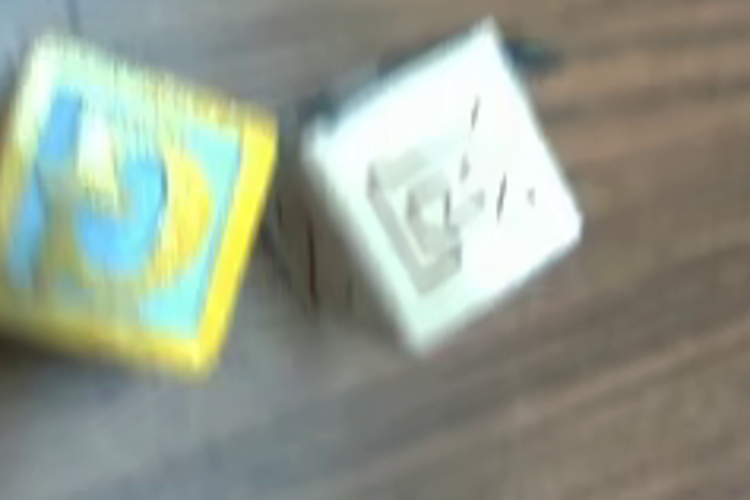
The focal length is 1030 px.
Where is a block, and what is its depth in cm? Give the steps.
Location: (125, 175)
Opposite edges: (72, 350), (158, 75)
Size in pixels = sqrt((158 - 72)**2 + (350 - 75)**2) = 288 px
Real size ~ 3.1 cm
Depth = focal length * real size / size in pixels = 1030 * 3.1 / 288 = 11.1 cm
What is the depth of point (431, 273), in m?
0.126
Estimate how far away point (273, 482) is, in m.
0.152
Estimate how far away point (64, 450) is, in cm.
14.1
